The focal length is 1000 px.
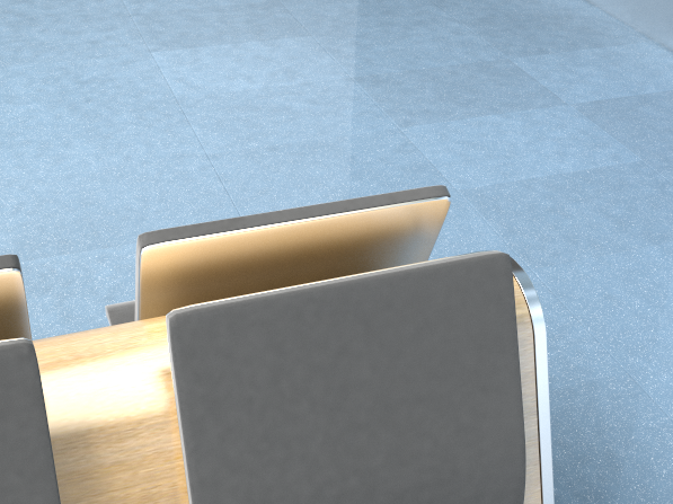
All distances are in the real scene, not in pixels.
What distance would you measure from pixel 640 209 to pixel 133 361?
7.68ft

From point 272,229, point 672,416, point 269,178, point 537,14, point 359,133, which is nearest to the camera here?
point 272,229

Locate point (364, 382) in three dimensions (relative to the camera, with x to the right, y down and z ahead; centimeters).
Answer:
(4, 18, 137)

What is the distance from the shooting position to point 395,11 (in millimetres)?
4805

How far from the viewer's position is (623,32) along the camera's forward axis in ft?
15.3

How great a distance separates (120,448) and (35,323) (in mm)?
1443

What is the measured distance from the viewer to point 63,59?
4.19 metres

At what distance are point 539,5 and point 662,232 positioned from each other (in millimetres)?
2133

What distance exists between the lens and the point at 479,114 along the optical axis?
3867 millimetres

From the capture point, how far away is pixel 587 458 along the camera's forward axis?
2.34m

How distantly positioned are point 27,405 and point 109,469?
6.9 inches

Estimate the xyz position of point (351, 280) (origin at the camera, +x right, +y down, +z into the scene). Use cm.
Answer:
(2, 4, 134)

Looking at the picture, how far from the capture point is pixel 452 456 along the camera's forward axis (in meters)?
1.44

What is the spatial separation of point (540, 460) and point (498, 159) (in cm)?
210

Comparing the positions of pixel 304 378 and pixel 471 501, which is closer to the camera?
pixel 304 378

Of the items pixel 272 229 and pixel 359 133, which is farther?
pixel 359 133

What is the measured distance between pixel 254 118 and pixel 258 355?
255 cm

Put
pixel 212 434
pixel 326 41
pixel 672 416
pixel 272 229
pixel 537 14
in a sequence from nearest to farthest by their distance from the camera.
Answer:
1. pixel 212 434
2. pixel 272 229
3. pixel 672 416
4. pixel 326 41
5. pixel 537 14

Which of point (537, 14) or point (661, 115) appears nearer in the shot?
point (661, 115)

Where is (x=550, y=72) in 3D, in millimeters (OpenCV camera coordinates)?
(914, -765, 4238)

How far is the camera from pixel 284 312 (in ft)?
4.31

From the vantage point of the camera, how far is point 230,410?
4.30 feet

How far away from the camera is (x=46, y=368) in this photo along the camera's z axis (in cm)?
134
